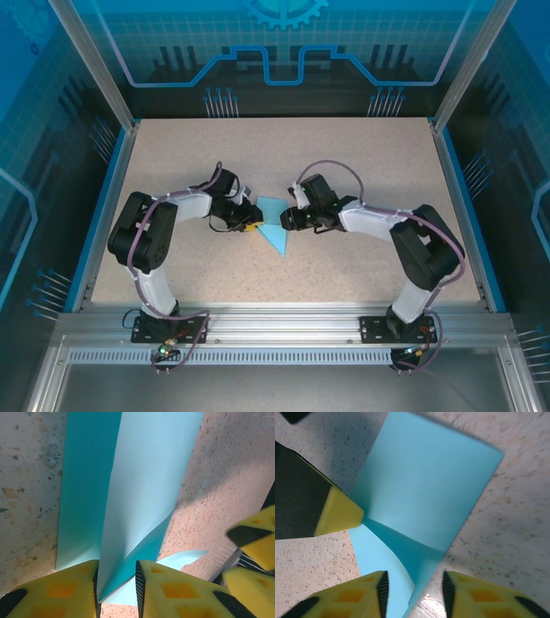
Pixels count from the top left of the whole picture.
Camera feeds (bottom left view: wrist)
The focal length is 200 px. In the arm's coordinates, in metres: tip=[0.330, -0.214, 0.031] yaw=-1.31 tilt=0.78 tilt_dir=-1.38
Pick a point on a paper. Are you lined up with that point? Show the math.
Paper: at (152, 453)
Going straight down, the gripper lands at: (95, 548)
Offset right in the image: about 0.043 m
Offset up in the image: about 0.043 m
Image right, in the arm's axes = (cos(yaw), sin(yaw)) = (cos(-1.31), sin(-1.31)) = (0.258, -0.966)
Image up, in the arm's axes = (-sin(yaw), cos(yaw)) = (0.966, 0.258)
Move = offset right * image right + offset up * image up = 0.043 * (0.258, -0.966) + 0.043 * (0.966, 0.258) = (0.053, -0.030) m
Goal = tip + move = (0.330, -0.214) + (0.053, -0.030) = (0.383, -0.244) m
Distance to move = sqrt(0.053^2 + (-0.030)^2) = 0.061 m
Lined up (within 0.02 m)? 0.061 >= 0.02, so no
